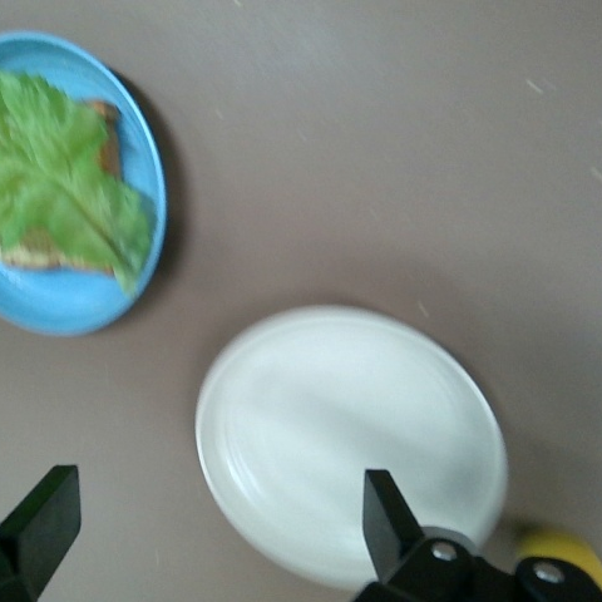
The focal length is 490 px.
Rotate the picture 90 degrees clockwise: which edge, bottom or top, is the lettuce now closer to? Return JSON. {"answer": "top"}
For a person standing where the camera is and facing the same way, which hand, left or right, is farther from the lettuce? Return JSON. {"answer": "right"}
